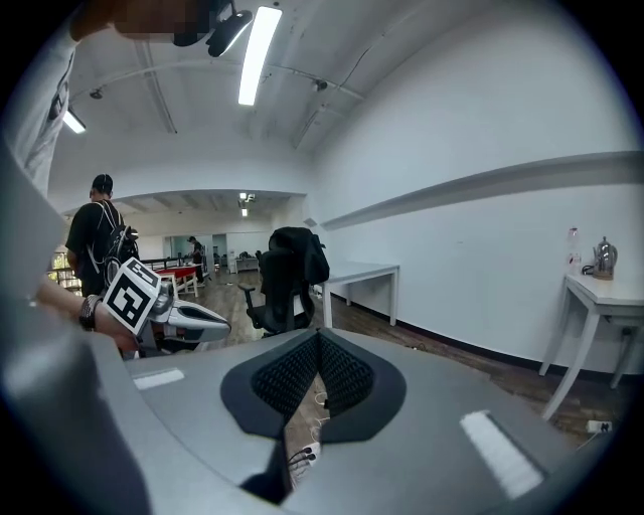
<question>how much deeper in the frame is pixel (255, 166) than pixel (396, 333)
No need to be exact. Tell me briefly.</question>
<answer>About 1.0 metres further away.</answer>
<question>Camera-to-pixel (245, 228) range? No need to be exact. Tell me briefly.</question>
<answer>Pixel (245, 228) sits about 5.6 metres away.</answer>
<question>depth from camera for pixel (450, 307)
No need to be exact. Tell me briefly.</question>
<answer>Estimated at 1.1 metres.</answer>
